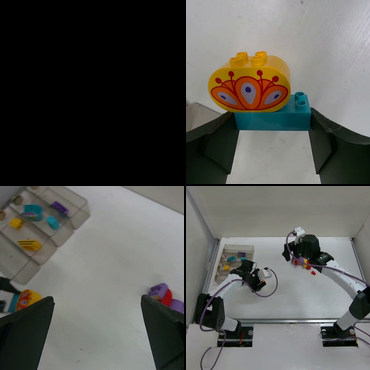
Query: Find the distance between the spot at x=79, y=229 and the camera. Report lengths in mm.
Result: Around 495 mm.
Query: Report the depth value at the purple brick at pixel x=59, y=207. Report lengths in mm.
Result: Around 506 mm.
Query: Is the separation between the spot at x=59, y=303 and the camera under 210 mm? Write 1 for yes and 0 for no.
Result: 0
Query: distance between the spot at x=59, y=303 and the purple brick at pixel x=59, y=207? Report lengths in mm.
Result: Around 313 mm.
